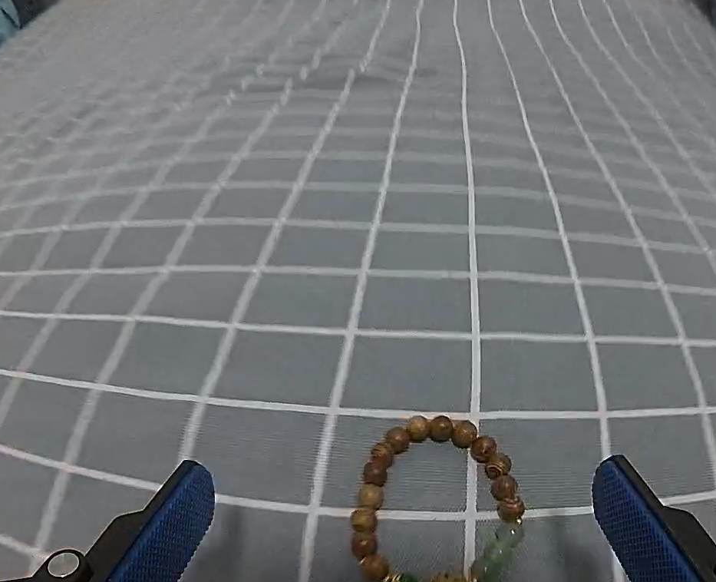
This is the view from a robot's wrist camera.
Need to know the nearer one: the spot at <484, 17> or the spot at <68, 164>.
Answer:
the spot at <68, 164>
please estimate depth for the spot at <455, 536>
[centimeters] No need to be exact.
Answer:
13 cm
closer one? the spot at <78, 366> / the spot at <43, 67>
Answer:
the spot at <78, 366>
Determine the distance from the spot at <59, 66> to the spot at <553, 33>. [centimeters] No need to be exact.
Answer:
70 cm
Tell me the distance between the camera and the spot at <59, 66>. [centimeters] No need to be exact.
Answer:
54 cm
